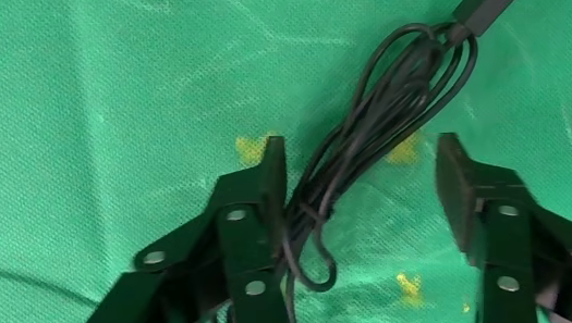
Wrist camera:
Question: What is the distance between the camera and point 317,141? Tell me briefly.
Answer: Estimated at 17.0 centimetres.

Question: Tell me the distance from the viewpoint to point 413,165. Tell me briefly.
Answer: Approximately 17.4 centimetres.

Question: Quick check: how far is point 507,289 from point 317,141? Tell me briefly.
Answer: roughly 9.3 centimetres

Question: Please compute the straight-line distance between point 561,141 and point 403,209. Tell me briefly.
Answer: About 6.8 centimetres, straight-line.

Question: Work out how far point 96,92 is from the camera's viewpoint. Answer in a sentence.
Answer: I'd estimate 16.2 centimetres.

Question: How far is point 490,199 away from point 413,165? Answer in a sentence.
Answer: It comes to 5.9 centimetres.

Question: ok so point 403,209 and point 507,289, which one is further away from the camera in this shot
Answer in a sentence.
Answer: Point 403,209 is further away.

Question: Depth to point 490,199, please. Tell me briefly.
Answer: 11.6 centimetres from the camera.

